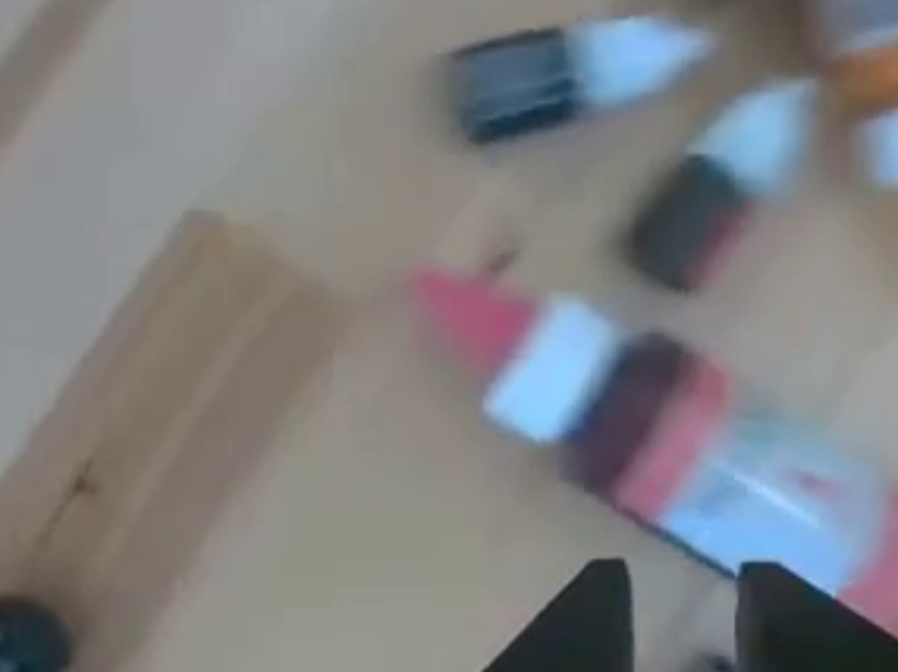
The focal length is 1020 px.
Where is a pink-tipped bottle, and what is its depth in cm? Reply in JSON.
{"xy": [670, 444], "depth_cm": 18.0}
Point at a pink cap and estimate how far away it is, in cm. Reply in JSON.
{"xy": [481, 318], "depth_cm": 20.7}
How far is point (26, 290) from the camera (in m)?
0.196
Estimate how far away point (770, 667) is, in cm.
9.0
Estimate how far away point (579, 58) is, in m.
0.192
